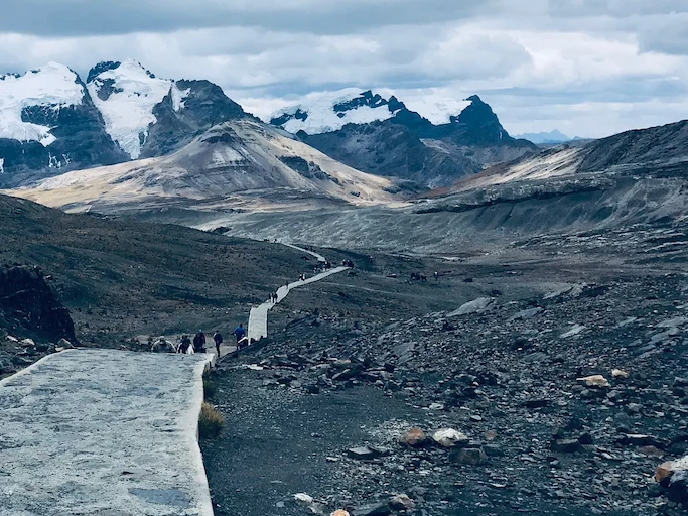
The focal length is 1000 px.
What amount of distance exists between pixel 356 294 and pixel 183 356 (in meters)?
44.3

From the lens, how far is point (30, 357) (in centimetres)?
2645

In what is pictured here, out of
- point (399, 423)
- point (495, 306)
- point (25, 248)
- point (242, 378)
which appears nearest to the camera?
point (399, 423)

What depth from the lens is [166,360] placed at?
987 inches

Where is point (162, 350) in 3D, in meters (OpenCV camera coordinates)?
(-6.90, 3.51, 38.20)

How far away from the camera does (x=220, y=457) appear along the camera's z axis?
1666cm

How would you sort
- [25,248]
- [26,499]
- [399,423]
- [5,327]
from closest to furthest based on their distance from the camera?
1. [26,499]
2. [399,423]
3. [5,327]
4. [25,248]

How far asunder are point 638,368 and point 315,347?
1251 cm

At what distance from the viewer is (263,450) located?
1732 cm

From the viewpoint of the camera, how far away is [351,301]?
66907 millimetres

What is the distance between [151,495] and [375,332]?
22.4m

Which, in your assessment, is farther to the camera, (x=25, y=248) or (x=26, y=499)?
(x=25, y=248)

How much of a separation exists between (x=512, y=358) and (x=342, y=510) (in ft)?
44.5

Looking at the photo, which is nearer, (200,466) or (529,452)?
(200,466)

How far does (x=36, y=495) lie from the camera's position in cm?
1309

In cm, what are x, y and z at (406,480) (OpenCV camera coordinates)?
(98, 347, 1572)

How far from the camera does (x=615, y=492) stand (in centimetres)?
1545

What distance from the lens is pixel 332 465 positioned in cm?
1654

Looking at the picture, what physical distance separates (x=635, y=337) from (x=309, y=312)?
30.1 metres

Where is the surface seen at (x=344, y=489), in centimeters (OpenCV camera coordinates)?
(0, 352, 1529)

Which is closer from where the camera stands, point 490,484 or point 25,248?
point 490,484

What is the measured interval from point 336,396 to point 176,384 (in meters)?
3.43

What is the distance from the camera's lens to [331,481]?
1567cm
